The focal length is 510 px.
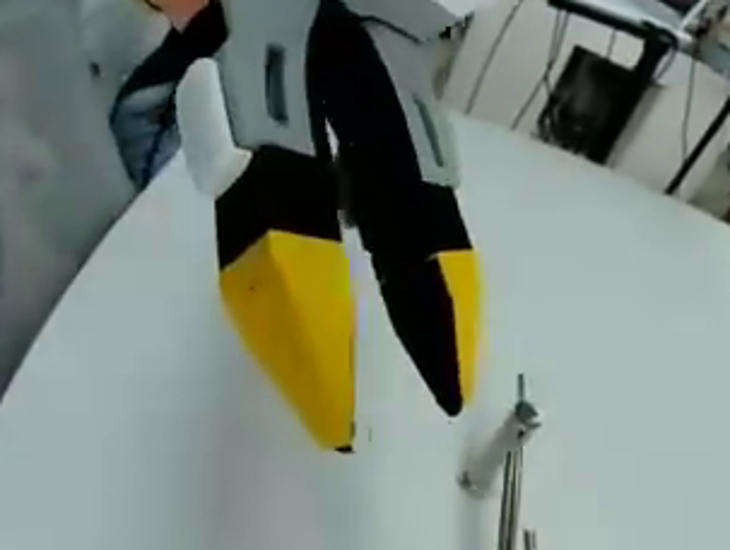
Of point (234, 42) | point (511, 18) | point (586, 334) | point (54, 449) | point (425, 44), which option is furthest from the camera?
point (511, 18)

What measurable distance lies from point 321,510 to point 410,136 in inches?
6.12

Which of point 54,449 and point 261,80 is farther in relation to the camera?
point 54,449

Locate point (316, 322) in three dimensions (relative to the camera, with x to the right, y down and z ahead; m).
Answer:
(-0.010, 0.010, 0.108)

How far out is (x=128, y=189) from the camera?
335mm

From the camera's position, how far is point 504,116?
2066 mm

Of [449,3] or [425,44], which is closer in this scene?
[449,3]

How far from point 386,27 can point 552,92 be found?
2.135m

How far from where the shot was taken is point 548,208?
42.8cm

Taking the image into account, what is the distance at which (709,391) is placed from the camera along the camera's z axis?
0.304m

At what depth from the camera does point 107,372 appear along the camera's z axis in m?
0.232

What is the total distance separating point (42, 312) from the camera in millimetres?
271

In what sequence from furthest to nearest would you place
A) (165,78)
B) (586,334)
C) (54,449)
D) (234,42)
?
1. (165,78)
2. (586,334)
3. (54,449)
4. (234,42)

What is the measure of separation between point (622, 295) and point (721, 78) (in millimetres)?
1910

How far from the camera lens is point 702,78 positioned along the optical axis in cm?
163.4

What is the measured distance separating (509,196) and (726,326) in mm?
230

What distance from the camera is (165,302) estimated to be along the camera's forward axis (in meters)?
0.271

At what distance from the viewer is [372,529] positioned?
20.2 cm

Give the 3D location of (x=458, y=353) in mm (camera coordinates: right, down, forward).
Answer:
(26, 22, 139)

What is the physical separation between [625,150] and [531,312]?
198.1 cm

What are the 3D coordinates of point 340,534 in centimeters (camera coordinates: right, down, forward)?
(-1.4, 10.8, 19.8)

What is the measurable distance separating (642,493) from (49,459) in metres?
0.308

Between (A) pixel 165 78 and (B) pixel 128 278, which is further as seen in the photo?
(A) pixel 165 78
